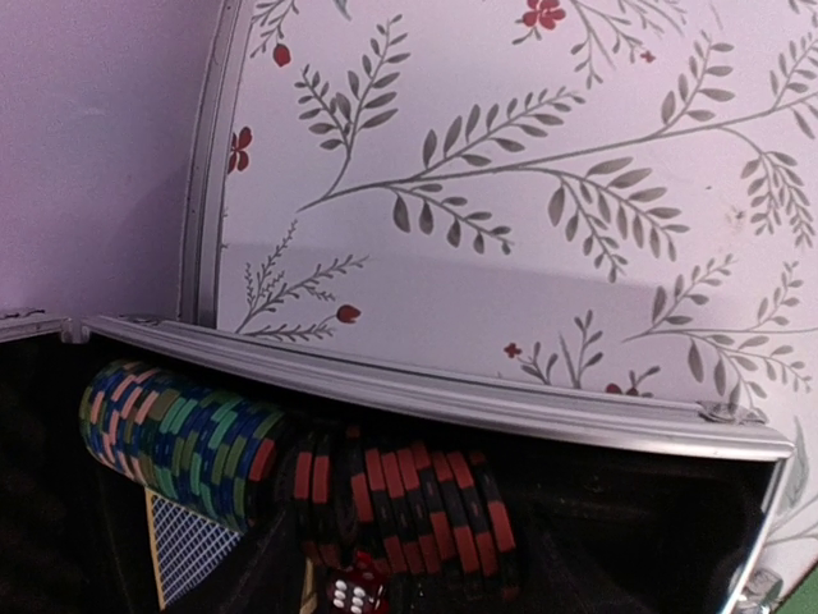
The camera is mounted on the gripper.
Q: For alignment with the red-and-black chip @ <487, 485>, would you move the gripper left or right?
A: Right.
